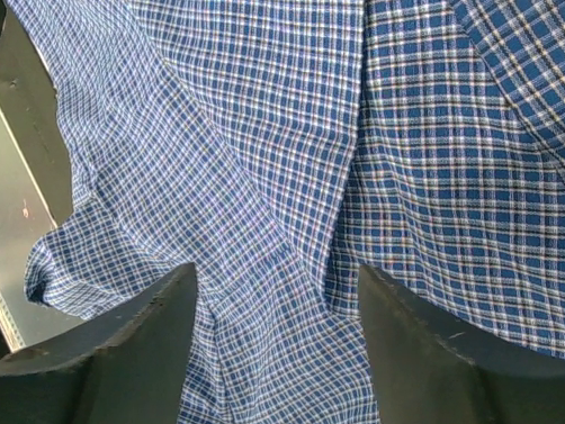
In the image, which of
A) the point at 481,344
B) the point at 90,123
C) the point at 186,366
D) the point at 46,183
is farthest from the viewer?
the point at 46,183

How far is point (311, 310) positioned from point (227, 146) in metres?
0.105

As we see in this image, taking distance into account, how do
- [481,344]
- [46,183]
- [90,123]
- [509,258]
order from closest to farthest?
[481,344], [509,258], [90,123], [46,183]

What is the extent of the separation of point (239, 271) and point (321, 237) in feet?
0.305

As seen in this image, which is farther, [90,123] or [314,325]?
[90,123]

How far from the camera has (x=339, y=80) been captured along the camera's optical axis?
0.184 metres

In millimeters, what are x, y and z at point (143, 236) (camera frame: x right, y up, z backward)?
(-99, -18, -311)

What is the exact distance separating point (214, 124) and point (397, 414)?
0.189m

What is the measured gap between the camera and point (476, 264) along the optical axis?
0.563 feet

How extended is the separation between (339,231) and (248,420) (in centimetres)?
16.5

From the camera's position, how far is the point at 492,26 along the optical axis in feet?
0.466

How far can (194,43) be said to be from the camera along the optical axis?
247 mm

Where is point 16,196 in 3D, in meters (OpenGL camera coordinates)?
(-0.320, 0.019, -0.523)

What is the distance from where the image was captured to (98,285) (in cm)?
32.2

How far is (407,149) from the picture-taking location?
17.3 centimetres

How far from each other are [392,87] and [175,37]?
146 mm

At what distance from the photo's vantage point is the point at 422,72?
0.526ft

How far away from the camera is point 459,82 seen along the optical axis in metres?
0.153

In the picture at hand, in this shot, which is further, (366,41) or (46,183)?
(46,183)

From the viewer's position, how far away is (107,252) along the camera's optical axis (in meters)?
0.322

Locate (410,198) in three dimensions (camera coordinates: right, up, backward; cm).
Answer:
(5.2, 0.6, -18.0)

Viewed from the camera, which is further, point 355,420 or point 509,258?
point 355,420

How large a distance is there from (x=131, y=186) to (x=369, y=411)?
0.704ft
